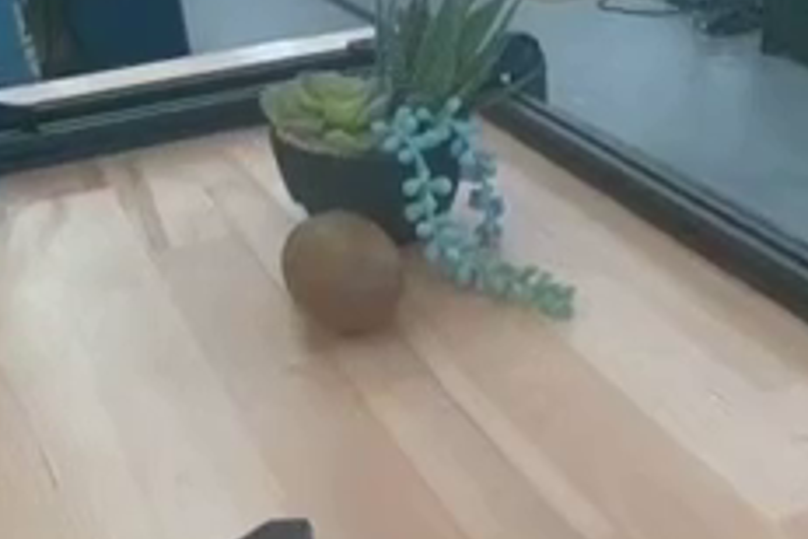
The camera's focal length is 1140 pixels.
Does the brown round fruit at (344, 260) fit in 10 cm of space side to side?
Yep.
